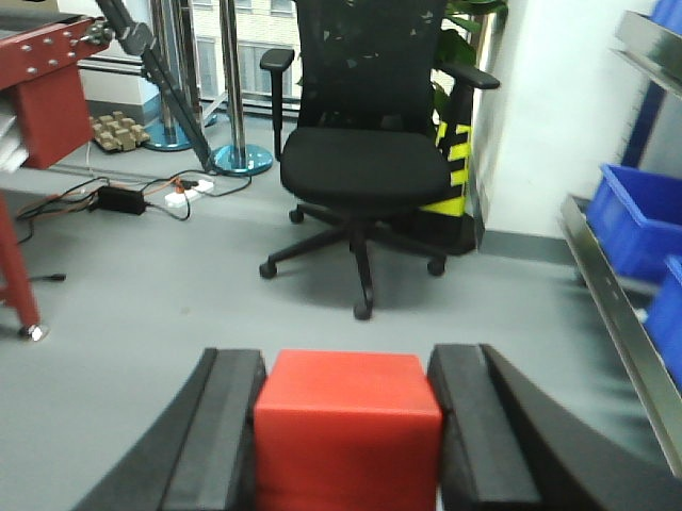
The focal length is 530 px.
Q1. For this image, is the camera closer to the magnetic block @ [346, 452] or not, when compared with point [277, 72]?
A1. Yes

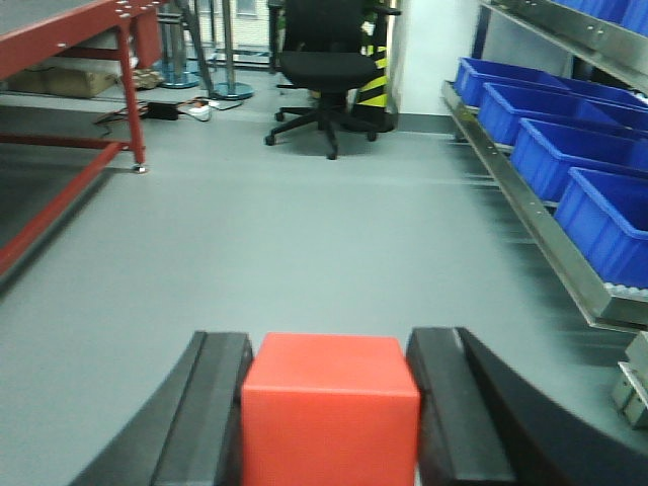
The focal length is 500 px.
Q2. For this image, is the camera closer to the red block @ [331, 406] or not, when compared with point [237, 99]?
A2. Yes

